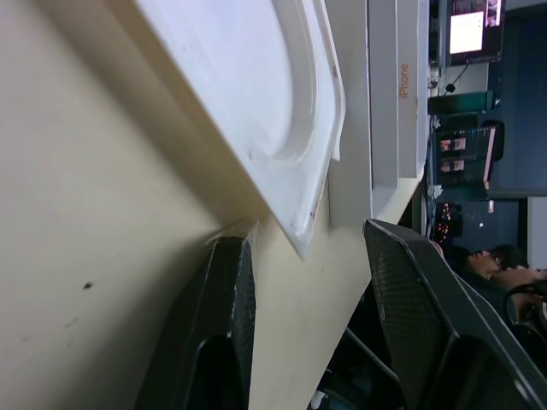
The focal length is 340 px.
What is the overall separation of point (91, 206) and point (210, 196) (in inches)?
1.20

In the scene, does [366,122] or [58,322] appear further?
[366,122]

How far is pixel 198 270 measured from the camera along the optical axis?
7.7 centimetres

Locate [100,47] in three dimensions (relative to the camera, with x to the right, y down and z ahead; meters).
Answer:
(-0.031, -0.029, 0.061)

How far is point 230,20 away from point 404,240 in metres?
0.073

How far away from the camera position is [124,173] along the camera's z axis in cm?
6.7

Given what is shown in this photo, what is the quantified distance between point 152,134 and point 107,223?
2.0 cm

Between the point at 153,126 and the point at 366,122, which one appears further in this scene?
the point at 366,122

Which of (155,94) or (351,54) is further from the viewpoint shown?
(351,54)

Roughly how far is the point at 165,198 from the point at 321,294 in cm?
11.3

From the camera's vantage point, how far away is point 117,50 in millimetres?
64

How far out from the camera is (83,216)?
2.45 inches

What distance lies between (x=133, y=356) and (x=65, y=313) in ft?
0.061

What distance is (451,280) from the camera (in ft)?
0.214

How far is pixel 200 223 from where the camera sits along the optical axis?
86 mm

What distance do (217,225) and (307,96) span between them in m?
0.068

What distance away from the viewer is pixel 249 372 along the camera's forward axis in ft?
0.256

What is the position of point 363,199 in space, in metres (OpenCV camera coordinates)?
(0.045, -0.004, 0.170)

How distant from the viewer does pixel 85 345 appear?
6.3 centimetres

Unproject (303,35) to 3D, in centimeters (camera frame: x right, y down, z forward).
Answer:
(1.1, -6.4, 12.6)

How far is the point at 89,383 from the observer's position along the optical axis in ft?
0.212
